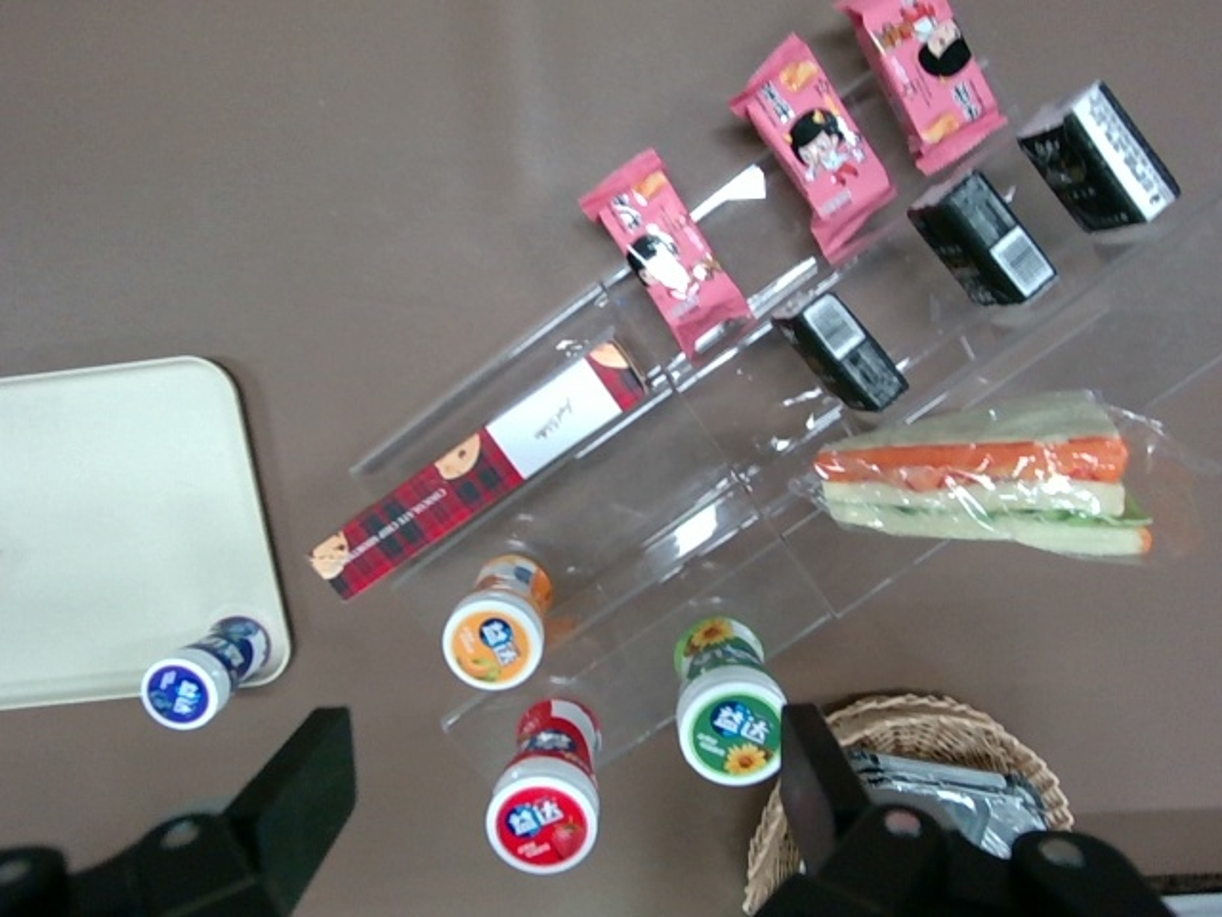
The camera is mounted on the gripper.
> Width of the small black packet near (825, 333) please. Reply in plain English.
1.4 inches, roughly.
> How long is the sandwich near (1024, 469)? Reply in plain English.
5.4 inches.
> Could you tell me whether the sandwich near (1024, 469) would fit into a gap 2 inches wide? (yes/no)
No.
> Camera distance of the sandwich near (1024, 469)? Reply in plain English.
Its depth is about 12.6 inches.
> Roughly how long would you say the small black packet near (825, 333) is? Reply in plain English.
About 3.0 inches.
